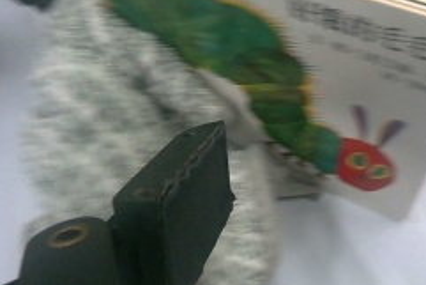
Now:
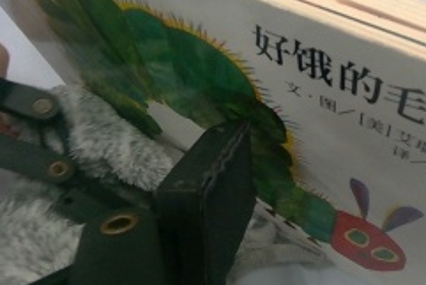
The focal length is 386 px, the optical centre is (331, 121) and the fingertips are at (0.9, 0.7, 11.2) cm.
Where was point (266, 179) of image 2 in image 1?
[285, 122]
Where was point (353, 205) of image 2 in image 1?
[354, 129]
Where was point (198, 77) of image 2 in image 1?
[238, 40]
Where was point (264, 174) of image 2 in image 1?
[281, 116]
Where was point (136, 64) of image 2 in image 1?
[188, 36]
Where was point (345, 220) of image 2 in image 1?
[348, 146]
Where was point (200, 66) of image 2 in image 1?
[241, 31]
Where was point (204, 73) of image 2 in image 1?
[243, 36]
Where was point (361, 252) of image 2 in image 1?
[360, 174]
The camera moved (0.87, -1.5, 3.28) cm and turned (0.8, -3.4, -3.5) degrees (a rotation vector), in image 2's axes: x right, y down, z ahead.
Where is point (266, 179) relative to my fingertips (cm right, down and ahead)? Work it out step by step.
In image 1: (285, 122)
Lens distortion: small
Without the rotation = (285, 122) rotated by (-0.8, 3.4, 3.5) degrees = (308, 125)
Disparity in y = 125 − 179 = -54 px
Pixels from centre = 125 − 121 = 4 px
Depth = (focal length × move down − pixels from centre × move ahead) ÷ disparity = (386 × (-1.5) − 4 × 3.28) ÷ (-54) = (-579 − 13.12) ÷ (-54) = -592.12 ÷ (-54) = 11.0 cm
Right of the camera = (x − centre x) × depth ÷ focal length = (266 − 331) × 11.0 ÷ 386 = -1.9 cm
Down from the camera = (y − centre y) × depth ÷ focal length = (179 − 121) × 11.0 ÷ 386 = 1.7 cm
From the fingertips = (right, down, depth) − fingertips = (-1.9, 1.7, 11.0) − (0.9, 0.7, 11.2) = (-2.8, 1.0, -0.2) cm
Between the fingers? maybe
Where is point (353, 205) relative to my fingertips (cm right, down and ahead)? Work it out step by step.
In image 1: (354, 129)
Lens distortion: small
Without the rotation = (354, 129) rotated by (-0.8, 3.4, 3.5) degrees = (376, 137)
Disparity in y = 137 − 205 = -68 px
Pixels from centre = 137 − 121 = 16 px
Depth = (focal length × move down − pixels from centre × move ahead) ÷ disparity = (386 × (-1.5) − 16 × 3.28) ÷ (-68) = (-579 − 52.48) ÷ (-68) = -631.48 ÷ (-68) = 9.3 cm
Right of the camera = (x − centre x) × depth ÷ focal length = (353 − 331) × 9.3 ÷ 386 = 0.5 cm
Down from the camera = (y − centre y) × depth ÷ focal length = (205 − 121) × 9.3 ÷ 386 = 2.0 cm
From the fingertips = (right, down, depth) − fingertips = (0.5, 2.0, 9.3) − (0.9, 0.7, 11.2) = (-0.4, 1.3, -1.9) cm
Between the fingers? yes
